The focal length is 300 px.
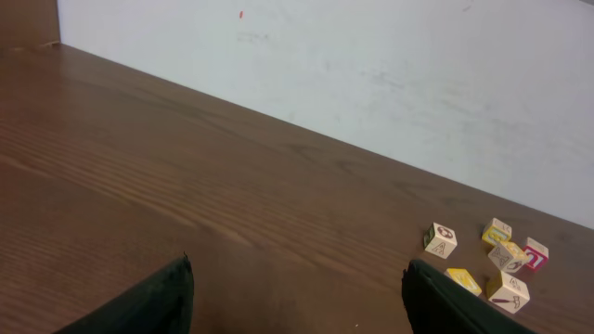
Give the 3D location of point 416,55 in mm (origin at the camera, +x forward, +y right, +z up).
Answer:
(516, 202, 194)

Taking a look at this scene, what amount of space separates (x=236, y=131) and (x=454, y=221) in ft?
1.281

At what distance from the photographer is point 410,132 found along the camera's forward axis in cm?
58.1

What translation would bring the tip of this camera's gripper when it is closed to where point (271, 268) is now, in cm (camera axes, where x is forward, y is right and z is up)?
(20.8, -2.7, -6.8)

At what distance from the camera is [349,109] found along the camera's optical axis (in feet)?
1.896

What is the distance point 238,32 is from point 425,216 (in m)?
0.448

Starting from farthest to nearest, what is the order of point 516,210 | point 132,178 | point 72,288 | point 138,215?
point 516,210
point 132,178
point 138,215
point 72,288

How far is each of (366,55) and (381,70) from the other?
40mm

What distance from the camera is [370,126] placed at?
1.926 ft

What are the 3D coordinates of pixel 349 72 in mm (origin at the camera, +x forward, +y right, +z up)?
(546, 91, 172)

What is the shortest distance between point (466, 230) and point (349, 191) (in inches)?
7.83

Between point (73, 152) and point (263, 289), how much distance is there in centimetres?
27.8

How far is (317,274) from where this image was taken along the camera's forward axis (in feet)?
1.031

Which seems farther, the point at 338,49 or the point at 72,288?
the point at 338,49

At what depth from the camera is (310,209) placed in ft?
1.314

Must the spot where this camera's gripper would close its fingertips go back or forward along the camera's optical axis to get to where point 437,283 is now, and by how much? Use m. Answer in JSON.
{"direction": "back", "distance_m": 0.019}

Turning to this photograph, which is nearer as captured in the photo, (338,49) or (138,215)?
(138,215)

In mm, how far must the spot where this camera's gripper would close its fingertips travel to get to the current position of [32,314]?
227

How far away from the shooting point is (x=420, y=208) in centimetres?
49.0

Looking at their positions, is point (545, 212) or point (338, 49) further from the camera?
point (545, 212)

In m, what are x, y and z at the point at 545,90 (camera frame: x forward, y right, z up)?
(0.515, 0.425, 0.134)

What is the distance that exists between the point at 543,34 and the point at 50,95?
76.4 cm

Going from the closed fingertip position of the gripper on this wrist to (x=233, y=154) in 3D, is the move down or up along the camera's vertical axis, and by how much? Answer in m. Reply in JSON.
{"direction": "up", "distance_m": 0.054}

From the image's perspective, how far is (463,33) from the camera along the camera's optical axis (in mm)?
492

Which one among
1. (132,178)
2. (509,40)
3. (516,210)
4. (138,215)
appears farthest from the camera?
(516,210)

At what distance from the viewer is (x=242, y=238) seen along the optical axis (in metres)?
0.323

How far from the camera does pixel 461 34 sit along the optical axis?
1.618 ft
